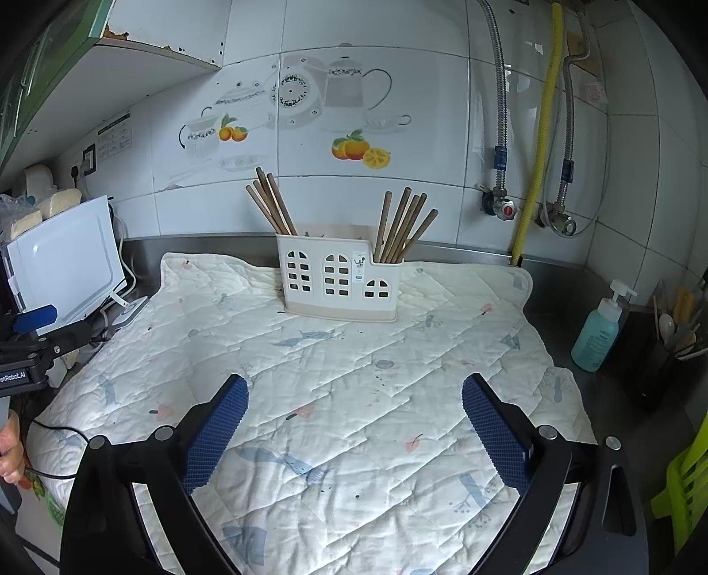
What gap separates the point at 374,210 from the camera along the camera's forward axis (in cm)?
45.9

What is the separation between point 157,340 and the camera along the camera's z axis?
0.37m

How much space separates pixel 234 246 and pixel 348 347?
0.30 meters

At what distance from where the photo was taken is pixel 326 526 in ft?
0.56

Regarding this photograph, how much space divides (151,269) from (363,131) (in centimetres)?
59.5

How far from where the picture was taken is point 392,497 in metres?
0.20

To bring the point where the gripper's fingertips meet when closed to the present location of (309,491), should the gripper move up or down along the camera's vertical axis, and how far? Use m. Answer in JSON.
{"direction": "down", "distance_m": 0.136}

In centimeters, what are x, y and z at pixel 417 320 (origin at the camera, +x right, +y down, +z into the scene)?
(10.9, 3.4, 45.1)

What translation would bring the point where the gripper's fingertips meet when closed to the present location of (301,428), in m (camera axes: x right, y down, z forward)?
(-0.056, 0.099, 0.134)

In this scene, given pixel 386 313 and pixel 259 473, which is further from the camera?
pixel 386 313

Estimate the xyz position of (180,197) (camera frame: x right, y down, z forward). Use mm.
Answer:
(-374, -224, 475)

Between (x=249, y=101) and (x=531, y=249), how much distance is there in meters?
0.60

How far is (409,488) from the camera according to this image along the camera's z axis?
8.06 inches

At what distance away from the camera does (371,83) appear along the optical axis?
34.5 cm

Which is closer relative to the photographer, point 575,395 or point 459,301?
point 575,395

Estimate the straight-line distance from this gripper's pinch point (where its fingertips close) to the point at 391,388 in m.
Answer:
0.21

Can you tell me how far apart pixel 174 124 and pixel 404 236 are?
53.0 centimetres

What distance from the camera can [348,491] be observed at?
0.665 ft

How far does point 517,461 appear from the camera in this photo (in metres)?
0.06

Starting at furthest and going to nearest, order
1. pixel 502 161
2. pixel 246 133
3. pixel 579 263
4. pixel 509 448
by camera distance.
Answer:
pixel 579 263
pixel 246 133
pixel 502 161
pixel 509 448

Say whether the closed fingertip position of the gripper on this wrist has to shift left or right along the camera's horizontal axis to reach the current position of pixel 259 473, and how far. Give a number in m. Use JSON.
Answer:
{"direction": "left", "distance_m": 0.090}

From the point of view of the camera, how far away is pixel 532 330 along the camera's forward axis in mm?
419

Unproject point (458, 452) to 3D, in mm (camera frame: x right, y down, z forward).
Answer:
(109, 157, 235)

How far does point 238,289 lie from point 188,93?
17.38 inches

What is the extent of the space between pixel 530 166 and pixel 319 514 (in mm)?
584

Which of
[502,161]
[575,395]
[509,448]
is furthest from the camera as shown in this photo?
[502,161]

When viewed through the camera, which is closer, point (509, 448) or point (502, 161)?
point (509, 448)
